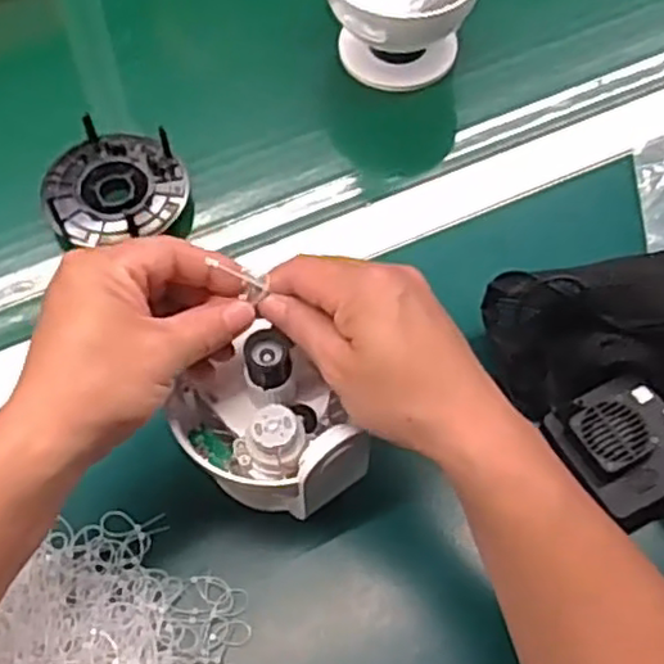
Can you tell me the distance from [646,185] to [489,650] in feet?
1.142

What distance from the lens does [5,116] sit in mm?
877

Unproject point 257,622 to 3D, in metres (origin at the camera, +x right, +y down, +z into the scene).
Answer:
(-0.043, 0.170, 0.440)

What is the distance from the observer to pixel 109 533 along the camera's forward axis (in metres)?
0.466

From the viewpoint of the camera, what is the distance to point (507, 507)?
0.348 metres

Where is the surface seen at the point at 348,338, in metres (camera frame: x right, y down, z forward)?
(0.008, 0.006, 0.376)

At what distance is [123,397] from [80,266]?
6.3cm

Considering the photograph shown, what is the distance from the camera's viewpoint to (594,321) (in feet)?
1.606

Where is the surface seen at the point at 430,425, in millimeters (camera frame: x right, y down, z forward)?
(44, 45, 358)

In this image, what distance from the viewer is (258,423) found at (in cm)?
40.3

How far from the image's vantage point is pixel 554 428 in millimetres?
473

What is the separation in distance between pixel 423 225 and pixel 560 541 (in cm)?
29.8

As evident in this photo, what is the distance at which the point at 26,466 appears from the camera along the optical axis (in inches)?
13.09

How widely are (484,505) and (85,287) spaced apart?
0.202m

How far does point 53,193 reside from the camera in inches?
23.33

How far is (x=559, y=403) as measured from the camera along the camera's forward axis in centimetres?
48.0

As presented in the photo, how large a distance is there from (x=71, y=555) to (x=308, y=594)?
0.466 ft
